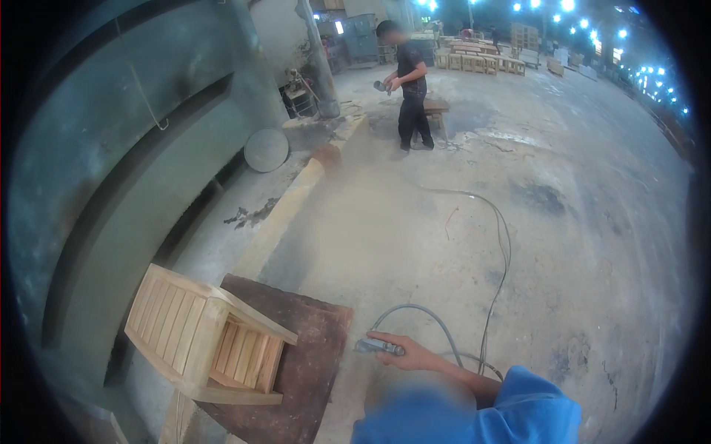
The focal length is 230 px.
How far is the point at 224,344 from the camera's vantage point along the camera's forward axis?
696 millimetres

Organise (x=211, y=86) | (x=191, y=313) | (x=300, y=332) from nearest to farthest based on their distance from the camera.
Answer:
(x=191, y=313)
(x=300, y=332)
(x=211, y=86)

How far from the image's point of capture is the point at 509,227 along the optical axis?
1.603 meters

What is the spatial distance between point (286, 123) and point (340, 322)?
2635 millimetres

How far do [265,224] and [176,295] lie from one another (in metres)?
0.963

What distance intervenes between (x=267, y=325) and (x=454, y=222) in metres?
1.605

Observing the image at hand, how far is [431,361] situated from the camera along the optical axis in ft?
1.248

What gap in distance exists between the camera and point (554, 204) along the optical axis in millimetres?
1660

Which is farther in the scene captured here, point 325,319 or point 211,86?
point 211,86

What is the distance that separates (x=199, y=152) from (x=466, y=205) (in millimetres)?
2781

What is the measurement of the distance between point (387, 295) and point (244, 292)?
3.092ft

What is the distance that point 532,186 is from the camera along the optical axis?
1.859m

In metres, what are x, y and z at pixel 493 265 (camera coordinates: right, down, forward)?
(1.005, 0.318, 1.465)

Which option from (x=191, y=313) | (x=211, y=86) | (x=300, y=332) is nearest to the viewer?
(x=191, y=313)

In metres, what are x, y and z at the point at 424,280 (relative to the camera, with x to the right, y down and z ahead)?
(0.471, 0.403, 1.533)

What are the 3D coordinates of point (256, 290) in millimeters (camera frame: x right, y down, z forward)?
(-489, 326, 988)

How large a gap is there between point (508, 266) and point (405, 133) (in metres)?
1.680

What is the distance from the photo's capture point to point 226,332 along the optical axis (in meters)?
0.723

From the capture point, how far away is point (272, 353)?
0.656 m

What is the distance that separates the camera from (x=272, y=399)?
58.4cm

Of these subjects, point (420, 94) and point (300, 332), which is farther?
point (420, 94)

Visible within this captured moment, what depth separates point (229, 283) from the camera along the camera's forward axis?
1.039 meters
